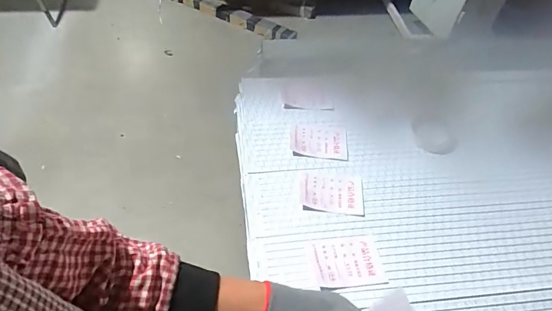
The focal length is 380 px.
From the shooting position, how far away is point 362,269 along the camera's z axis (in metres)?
0.556

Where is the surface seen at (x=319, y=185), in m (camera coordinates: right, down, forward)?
(0.074, 0.051, 0.642)

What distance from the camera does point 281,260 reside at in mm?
558

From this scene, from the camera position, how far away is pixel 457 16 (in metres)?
2.268

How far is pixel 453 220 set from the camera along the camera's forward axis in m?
0.618

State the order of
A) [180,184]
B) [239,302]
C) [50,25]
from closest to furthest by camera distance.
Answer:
[239,302]
[180,184]
[50,25]

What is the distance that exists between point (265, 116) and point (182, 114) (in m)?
1.320

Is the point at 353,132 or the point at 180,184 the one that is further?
the point at 180,184

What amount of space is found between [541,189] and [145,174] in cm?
152.9

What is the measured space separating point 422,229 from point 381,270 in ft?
0.344

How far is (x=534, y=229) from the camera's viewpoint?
24.26 inches

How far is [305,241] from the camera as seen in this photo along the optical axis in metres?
0.577

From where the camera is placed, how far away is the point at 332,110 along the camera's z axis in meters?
0.750

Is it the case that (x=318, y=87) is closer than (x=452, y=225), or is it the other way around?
(x=452, y=225)

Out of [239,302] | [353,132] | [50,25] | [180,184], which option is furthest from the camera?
[50,25]

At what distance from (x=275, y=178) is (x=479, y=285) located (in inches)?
13.55

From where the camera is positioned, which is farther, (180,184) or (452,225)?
(180,184)

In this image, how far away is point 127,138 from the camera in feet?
6.056

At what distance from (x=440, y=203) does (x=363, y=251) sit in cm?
16.8

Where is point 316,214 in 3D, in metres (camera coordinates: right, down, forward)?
(0.065, 0.094, 0.605)

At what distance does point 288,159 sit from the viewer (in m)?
0.669

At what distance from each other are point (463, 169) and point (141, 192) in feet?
4.598

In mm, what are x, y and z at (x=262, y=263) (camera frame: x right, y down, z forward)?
(-20, 157, 553)
